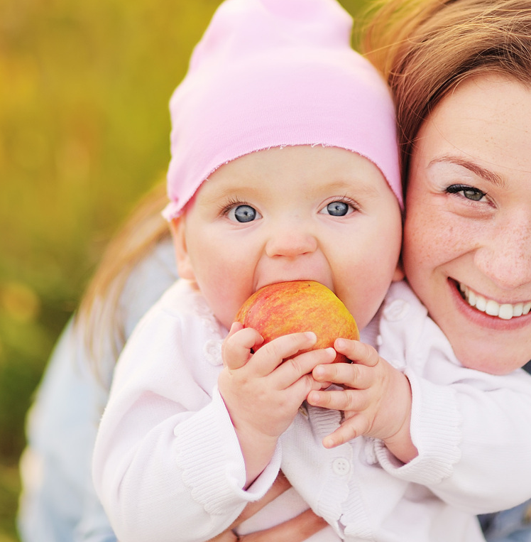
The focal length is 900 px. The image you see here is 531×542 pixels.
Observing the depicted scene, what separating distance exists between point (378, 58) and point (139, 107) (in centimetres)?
186

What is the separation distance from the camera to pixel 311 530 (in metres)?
1.48

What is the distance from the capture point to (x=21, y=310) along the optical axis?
273cm

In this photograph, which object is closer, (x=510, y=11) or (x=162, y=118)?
(x=510, y=11)

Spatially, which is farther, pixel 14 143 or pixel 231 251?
pixel 14 143

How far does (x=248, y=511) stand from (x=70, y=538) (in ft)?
2.64

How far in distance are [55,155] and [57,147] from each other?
38mm

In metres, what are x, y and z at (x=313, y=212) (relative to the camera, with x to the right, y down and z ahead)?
(0.07, -0.09, 1.38)

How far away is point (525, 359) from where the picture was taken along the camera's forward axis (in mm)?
1507

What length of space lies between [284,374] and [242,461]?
14 cm

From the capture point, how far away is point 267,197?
137cm

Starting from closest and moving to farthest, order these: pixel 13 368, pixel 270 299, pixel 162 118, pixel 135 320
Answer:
pixel 270 299 → pixel 135 320 → pixel 13 368 → pixel 162 118

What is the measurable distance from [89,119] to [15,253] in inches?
24.6

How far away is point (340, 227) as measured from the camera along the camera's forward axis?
1.38 meters

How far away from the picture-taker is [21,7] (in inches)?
146

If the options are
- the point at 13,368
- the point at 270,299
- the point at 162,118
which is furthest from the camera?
the point at 162,118

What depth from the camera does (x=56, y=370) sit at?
2134mm

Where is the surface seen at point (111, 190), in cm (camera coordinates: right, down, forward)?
(-58, -30, 337)

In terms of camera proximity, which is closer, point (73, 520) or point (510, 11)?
point (510, 11)

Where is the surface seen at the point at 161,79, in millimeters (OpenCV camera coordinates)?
(-408, -750, 3528)

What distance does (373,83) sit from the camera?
1.49 m

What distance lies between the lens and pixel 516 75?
1409 millimetres

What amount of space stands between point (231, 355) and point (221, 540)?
1.46ft
